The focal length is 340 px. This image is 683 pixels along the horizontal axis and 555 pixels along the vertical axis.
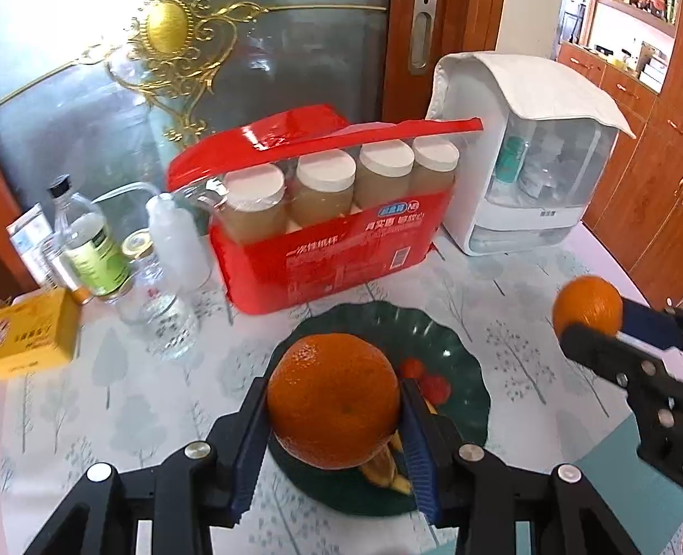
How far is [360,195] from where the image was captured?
33.0cm

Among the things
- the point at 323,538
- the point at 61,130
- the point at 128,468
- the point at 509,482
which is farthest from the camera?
the point at 61,130

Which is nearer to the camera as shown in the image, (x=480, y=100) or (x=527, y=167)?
(x=480, y=100)

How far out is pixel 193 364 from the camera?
364 mm

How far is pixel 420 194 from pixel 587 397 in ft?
1.132

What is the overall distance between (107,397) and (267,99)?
1.473ft

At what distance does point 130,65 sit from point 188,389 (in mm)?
413

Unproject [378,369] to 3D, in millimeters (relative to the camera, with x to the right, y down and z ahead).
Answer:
(12, 30, 107)

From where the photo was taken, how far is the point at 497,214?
0.415 meters

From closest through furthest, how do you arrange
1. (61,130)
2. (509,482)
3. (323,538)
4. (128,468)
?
(509,482), (323,538), (128,468), (61,130)

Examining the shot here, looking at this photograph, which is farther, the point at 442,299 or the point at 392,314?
the point at 442,299

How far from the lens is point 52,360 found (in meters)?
0.327

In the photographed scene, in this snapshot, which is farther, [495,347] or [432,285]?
[432,285]

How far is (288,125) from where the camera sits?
27.2 cm

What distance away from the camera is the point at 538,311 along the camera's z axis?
43.5cm

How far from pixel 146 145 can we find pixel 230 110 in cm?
12.9

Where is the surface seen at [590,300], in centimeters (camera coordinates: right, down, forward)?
(11.2, 0.8, 12.3)

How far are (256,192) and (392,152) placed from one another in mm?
139

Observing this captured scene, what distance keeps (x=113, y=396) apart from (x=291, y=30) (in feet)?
1.702

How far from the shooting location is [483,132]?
35.6 cm

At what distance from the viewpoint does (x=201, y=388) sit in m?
0.346

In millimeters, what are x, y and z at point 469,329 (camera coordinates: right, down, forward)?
(166, 65, 413)

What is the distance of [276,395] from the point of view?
9.9 cm
